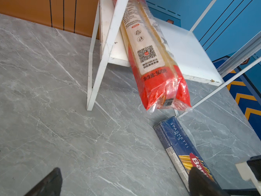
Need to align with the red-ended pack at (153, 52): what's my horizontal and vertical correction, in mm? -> Right 42 mm; up 61 mm.
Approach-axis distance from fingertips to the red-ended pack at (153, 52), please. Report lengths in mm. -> 133 mm.
